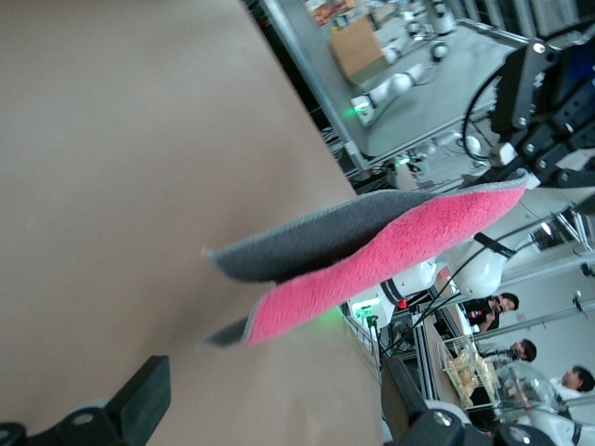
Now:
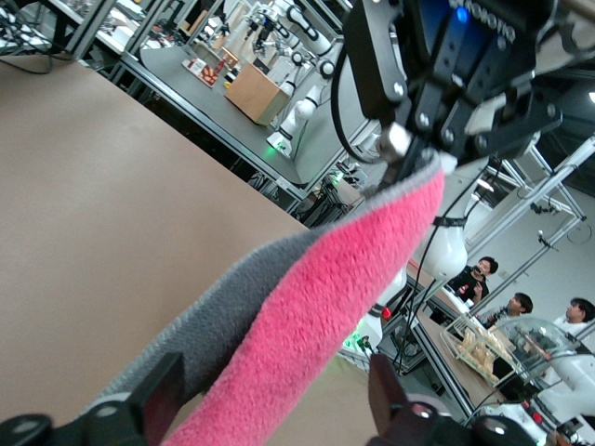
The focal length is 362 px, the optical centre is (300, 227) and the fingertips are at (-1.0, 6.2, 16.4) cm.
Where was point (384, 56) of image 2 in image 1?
[524, 95]
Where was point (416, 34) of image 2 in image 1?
[555, 84]
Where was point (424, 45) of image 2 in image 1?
[557, 94]
